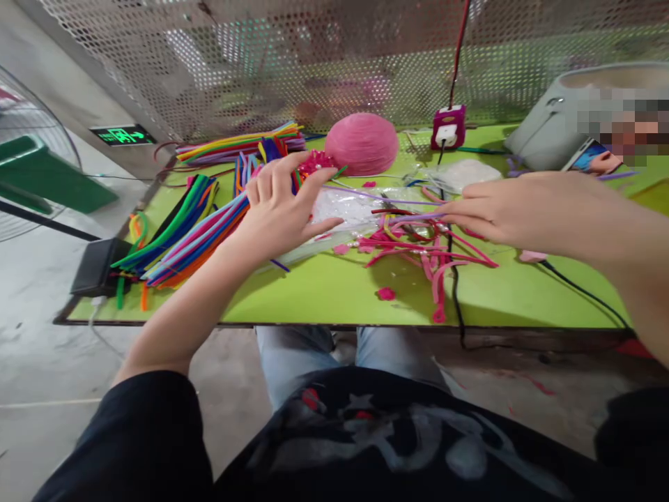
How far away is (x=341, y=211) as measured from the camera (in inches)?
16.27

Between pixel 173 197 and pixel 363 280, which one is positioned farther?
pixel 173 197

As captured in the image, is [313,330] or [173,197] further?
[313,330]

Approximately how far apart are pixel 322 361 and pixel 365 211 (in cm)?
49.6

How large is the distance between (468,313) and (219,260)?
0.326 metres

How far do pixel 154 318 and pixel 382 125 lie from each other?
54.2cm

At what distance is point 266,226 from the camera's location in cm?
22.6

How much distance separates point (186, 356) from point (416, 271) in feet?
1.105

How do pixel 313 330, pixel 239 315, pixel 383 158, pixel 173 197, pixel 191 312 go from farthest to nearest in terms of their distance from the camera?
1. pixel 313 330
2. pixel 173 197
3. pixel 383 158
4. pixel 239 315
5. pixel 191 312

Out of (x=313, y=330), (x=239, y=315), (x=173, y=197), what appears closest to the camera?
(x=239, y=315)

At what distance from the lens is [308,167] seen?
0.455 metres

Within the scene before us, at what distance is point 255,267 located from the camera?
0.236 meters

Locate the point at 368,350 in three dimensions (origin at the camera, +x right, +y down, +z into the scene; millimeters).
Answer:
(83, 325, 538)

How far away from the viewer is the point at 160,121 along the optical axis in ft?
1.706

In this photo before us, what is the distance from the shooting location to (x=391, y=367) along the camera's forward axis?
0.493 metres

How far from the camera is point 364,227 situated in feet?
1.292

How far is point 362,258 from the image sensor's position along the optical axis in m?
0.363

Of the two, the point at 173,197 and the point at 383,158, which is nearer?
the point at 383,158

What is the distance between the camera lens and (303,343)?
0.571 metres

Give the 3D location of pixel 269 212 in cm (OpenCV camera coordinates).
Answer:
(-7.0, -5.4, 23.1)

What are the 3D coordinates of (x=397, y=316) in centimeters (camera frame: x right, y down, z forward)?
(8.7, 12.1, 30.8)

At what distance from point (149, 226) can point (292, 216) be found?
0.406 metres

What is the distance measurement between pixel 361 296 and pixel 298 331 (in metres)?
0.379
